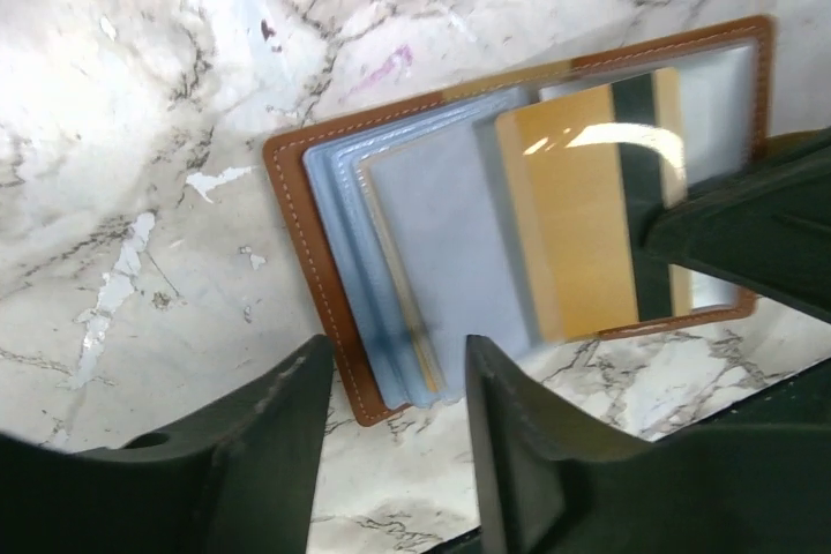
- forward fingertip travel left to the card holder located at column 638, row 58: 6.9 cm.
- L/R offset from the fingertips to the card holder located at column 638, row 58: 7.4 cm to the right.
